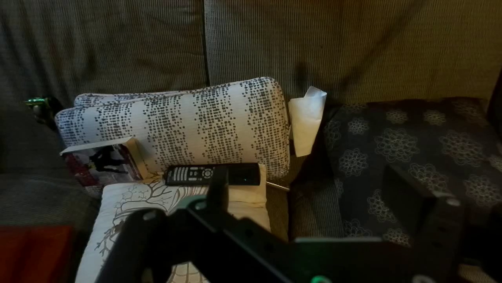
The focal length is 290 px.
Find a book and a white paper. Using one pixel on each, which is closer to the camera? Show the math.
Book: at (104, 163), depth ≈ 67.9 cm
White paper: at (308, 119), depth ≈ 78.7 cm
Comparison: 67.9 < 78.7
Closer to the camera: book
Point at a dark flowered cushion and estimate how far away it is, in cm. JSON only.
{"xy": [396, 146], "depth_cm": 69.3}
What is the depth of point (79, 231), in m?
0.764
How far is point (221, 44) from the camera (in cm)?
76.5
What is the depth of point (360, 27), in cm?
74.8
